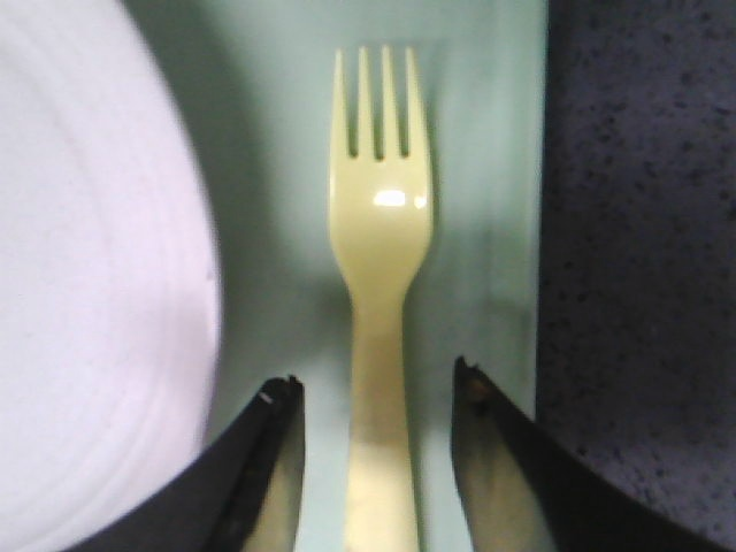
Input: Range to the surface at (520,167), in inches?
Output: about 5.4 inches
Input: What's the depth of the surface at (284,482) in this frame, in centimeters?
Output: about 9.6 centimeters
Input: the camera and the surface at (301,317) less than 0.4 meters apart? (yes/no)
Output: yes
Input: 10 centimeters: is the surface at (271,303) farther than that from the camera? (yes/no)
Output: yes
